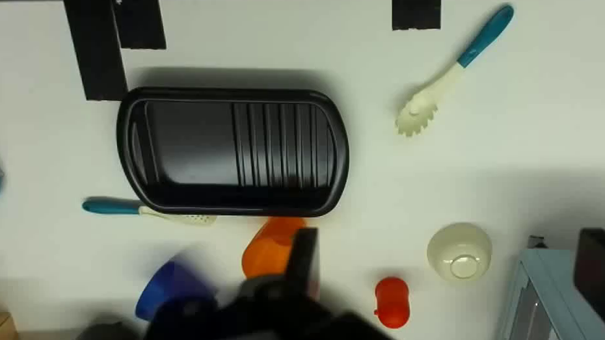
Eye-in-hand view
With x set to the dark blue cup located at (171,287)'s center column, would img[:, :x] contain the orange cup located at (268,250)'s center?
No.
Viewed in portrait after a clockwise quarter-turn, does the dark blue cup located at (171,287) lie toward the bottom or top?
Top.
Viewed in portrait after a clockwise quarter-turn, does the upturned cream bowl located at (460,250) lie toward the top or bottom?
Bottom.
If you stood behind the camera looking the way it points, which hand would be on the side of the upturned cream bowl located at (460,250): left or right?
Right.
